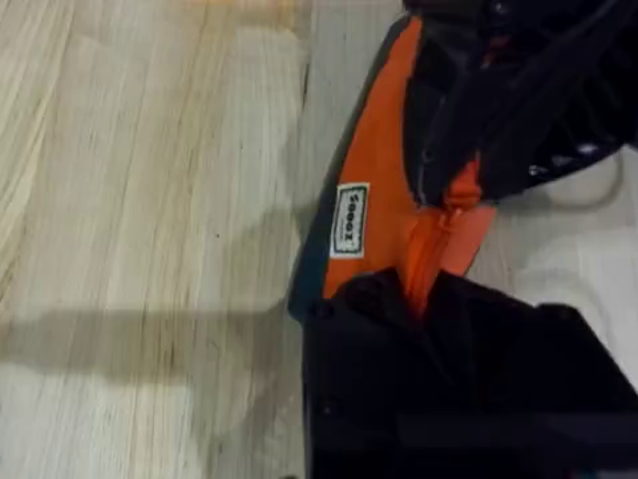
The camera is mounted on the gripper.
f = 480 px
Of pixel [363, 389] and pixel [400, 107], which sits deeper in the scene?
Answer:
Pixel [400, 107]
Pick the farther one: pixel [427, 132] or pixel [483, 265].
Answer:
Pixel [483, 265]
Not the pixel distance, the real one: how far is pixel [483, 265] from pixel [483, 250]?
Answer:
0.9 cm
